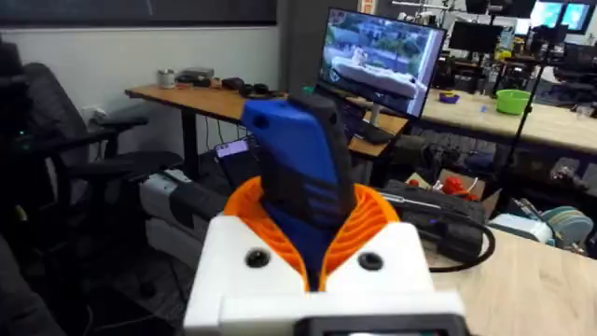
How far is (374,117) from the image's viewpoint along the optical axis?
5.700ft

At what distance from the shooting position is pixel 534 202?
2.027m

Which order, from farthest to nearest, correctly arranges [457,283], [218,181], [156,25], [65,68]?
[218,181] → [156,25] → [65,68] → [457,283]

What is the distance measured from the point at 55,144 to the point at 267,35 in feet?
8.517

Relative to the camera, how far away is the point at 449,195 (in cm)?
83.1

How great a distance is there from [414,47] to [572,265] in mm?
962

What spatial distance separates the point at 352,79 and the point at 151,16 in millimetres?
1483

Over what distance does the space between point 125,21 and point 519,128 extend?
2.390 meters

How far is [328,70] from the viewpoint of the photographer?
1.776m

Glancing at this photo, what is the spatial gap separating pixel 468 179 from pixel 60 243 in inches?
56.98

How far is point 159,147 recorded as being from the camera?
101.51 inches

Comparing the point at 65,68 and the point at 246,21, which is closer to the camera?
the point at 65,68

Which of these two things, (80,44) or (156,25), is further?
(156,25)

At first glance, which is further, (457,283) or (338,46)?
(338,46)

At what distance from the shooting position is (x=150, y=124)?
2.453m

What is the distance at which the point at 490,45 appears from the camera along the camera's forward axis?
4.396m

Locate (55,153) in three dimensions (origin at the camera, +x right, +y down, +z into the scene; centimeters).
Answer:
(-76.0, -2.9, 104.6)

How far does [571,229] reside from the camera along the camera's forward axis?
3.124 feet

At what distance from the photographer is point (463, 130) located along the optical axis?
2011mm

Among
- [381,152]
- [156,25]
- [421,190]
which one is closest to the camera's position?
[421,190]

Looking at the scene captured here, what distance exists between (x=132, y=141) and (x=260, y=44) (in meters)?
1.548

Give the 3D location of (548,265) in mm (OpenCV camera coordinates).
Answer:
(517, 217, 718)

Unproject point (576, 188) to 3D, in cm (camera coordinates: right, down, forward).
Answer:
(161.4, 14.9, 201.1)
